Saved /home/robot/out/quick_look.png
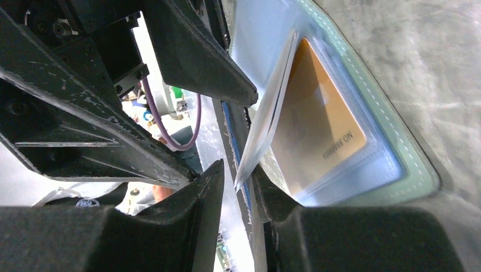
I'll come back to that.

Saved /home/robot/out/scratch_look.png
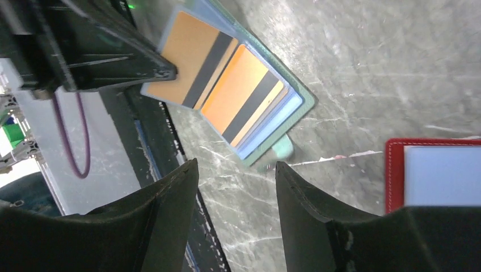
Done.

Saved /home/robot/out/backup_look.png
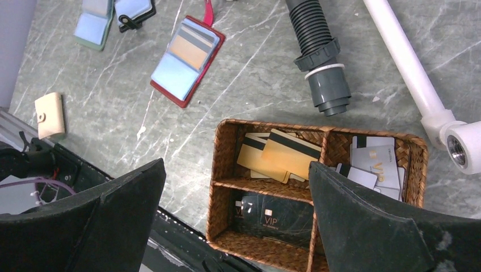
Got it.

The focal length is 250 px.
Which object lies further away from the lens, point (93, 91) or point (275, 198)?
Point (93, 91)
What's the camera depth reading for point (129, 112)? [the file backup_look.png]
537 mm
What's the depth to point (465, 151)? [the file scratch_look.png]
154 mm
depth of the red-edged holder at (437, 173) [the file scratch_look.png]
164 mm
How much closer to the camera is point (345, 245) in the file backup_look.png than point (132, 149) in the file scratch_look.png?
274 mm
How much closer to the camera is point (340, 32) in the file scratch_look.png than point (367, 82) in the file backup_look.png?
182 mm
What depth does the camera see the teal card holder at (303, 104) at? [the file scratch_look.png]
212 mm
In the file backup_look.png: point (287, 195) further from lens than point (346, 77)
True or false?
False
